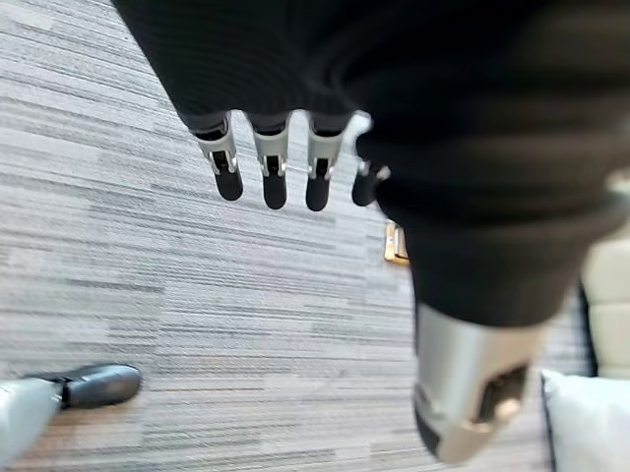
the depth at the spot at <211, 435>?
57.0 centimeters

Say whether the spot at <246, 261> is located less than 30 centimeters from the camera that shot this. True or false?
false

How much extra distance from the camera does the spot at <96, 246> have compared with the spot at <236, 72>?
47.1 centimeters

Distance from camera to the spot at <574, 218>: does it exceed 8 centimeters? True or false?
false

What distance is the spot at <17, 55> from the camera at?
54.2 centimeters

